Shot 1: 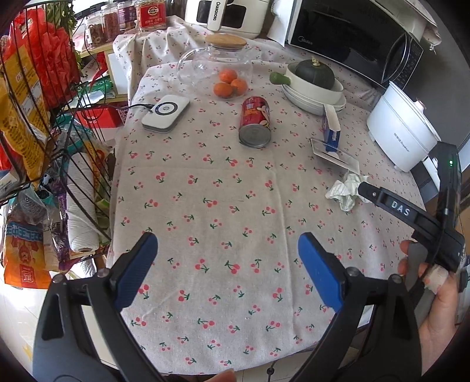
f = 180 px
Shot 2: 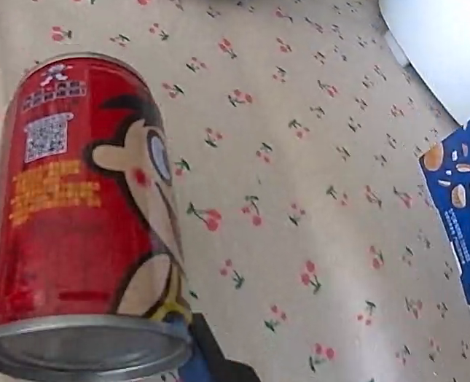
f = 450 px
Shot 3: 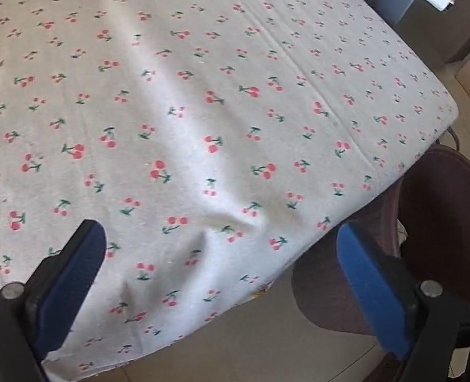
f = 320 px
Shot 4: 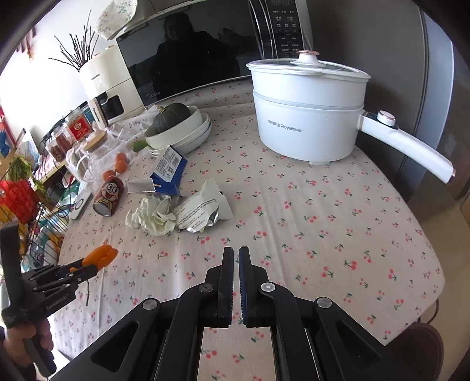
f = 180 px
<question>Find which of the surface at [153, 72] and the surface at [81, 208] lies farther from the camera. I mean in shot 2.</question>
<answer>surface at [153, 72]</answer>
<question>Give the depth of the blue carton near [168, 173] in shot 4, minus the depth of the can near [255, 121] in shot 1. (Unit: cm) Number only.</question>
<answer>7.1</answer>
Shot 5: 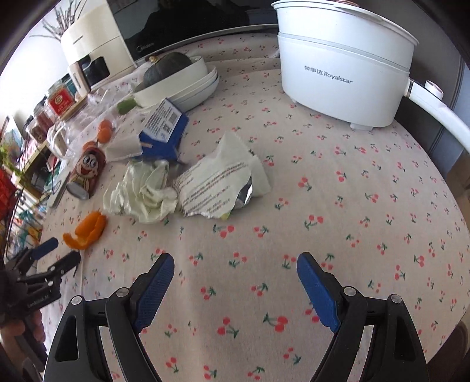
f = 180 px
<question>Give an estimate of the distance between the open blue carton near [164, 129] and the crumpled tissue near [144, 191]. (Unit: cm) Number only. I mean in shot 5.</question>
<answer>10.9</answer>
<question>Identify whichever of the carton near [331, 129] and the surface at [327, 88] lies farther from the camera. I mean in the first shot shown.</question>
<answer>surface at [327, 88]</answer>
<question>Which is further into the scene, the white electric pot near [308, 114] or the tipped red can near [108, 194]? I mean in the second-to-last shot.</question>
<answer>tipped red can</answer>
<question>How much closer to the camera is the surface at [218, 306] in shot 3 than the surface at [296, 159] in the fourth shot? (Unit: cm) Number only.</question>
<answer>8.0</answer>
